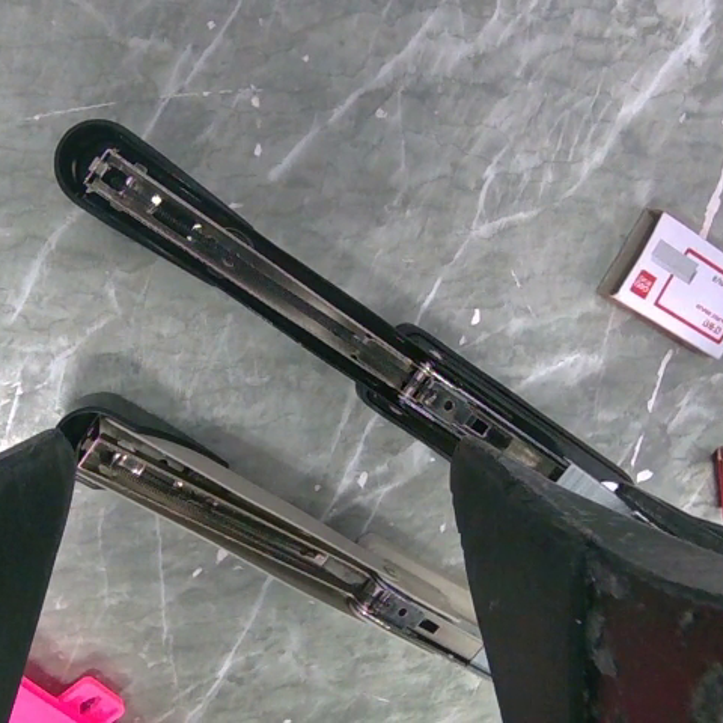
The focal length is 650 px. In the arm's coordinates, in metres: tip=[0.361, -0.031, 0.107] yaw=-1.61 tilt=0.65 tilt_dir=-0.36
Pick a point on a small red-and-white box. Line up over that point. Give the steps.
Small red-and-white box: pixel (675, 279)
Where the gripper would land: (209, 339)
Gap right in the picture ≈ 0.192 m
Gap up in the picture ≈ 0.020 m
Picture right, in the arm's axes = (cos(yaw), sin(yaw)) = (cos(-1.61), sin(-1.61)) = (-0.039, -0.999)
Picture up, in the arm's axes = (-sin(yaw), cos(yaw)) = (0.999, -0.039)
Move = gap right · picture right + gap up · picture up = 0.192 · (-0.039, -0.999) + 0.020 · (0.999, -0.039) = (0.012, -0.193) m
New position = tip + move = (0.361, -0.031) + (0.012, -0.193) = (0.373, -0.224) m
Distance to move = √(0.012² + (-0.193)²) = 0.193 m
Lined up before the move (within 0.02 m)? 0.193 ≥ 0.02, so no
